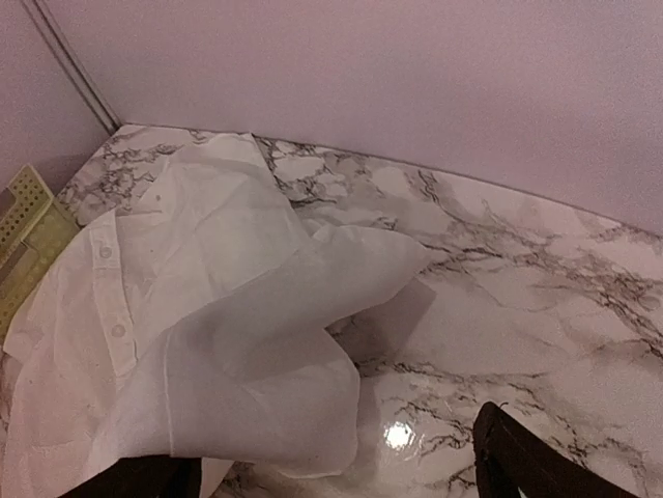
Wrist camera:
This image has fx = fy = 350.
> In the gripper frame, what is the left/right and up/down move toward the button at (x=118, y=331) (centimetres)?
You'd move 20.5 centimetres left and 10.7 centimetres down.
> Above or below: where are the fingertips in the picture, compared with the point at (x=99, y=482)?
The fingertips appear above the point at (x=99, y=482) in the picture.
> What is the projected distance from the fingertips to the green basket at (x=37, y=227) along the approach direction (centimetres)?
Roughly 23.3 centimetres.
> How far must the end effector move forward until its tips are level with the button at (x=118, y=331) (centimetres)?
Approximately 16.8 centimetres.
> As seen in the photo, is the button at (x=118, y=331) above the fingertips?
Yes.
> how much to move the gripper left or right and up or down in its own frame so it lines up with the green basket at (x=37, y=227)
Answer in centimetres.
Shift 34.4 centimetres left and 2.3 centimetres down.
